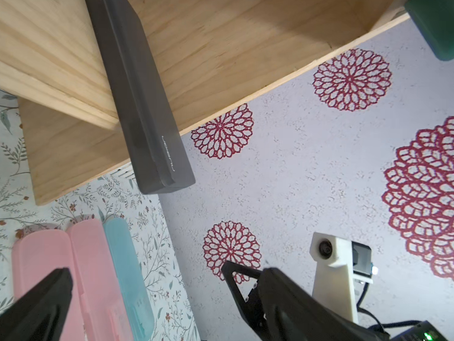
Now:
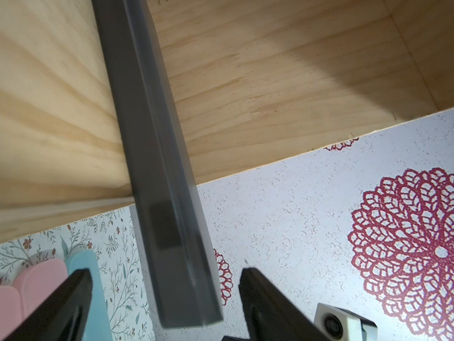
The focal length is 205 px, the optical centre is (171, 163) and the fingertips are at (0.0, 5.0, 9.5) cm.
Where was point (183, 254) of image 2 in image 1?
[148, 146]
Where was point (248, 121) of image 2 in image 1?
[215, 75]
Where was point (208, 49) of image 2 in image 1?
[181, 28]
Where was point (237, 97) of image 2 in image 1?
[205, 58]
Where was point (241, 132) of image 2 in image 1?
[209, 84]
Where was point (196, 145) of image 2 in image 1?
[177, 101]
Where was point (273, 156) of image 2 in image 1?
[235, 97]
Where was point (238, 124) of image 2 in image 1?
[207, 79]
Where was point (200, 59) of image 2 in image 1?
[176, 37]
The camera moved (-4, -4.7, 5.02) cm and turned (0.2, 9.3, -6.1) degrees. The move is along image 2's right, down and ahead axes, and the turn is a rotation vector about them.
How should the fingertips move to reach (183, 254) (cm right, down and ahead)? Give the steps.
Same point in image 1: (148, 146)
Lens distortion: small
Without the rotation = (148, 146) rotated by (-0.2, -9.3, 6.1) degrees = (115, 142)
Parallax in y = 142 - 254 = -112 px
Pixels from centre = 142 - 163 = -21 px
Depth = (focal length · move down - pixels from centre · move ahead) / parallax = (205 · (-4.7) - (-21) · 5.02) / (-112) = (-963.5 - (-105.42)) / (-112) = -858.08 / (-112) = 7.7 cm
Right of the camera ≈ 0.4 cm
Down from the camera ≈ 3.2 cm
Offset = (right, down, depth) - fingertips = (0.4, 3.2, 7.7) - (0.0, 5.0, 9.5) = (0.4, -1.8, -1.8) cm
Between the fingers? no
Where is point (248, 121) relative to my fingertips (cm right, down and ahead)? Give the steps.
Same point in image 1: (215, 75)
Lens distortion: small
Without the rotation = (215, 75) rotated by (-0.2, -9.3, 6.1) degrees = (190, 81)
Parallax in x = 190 - 248 = -58 px
Pixels from centre = 190 - 171 = 19 px
Depth = (focal length · move right - pixels from centre · move ahead) / parallax = (205 · (-4) - 19 · 5.02) / (-58) = (-820 - 95.38) / (-58) = -915.38 / (-58) = 15.8 cm
Right of the camera ≈ 6.0 cm
Down from the camera ≈ -3.0 cm
Offset = (right, down, depth) - fingertips = (6.0, -3.0, 15.8) - (0.0, 5.0, 9.5) = (6.0, -8.0, 6.3) cm
Between the fingers? no
